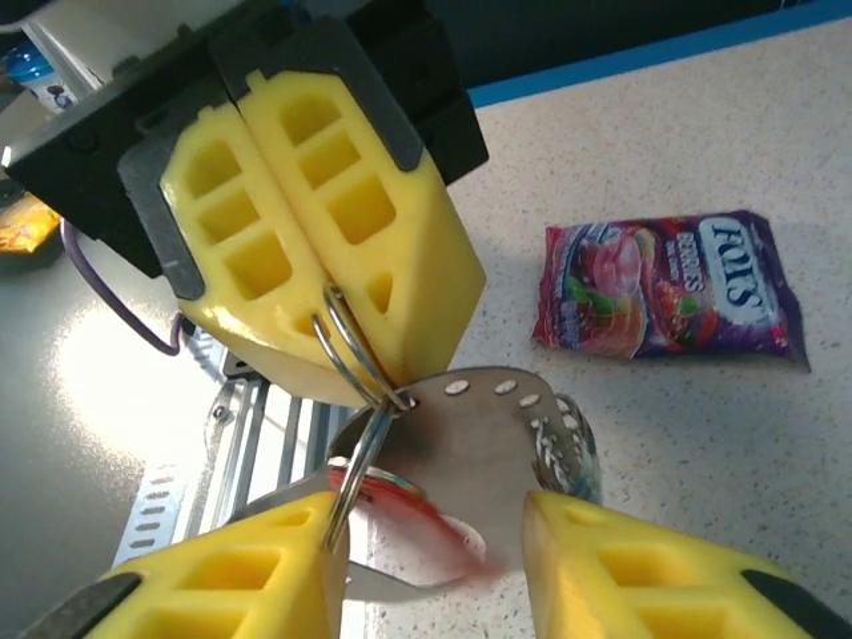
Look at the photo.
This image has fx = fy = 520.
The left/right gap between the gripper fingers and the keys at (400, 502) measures 0.3 inches to the left.
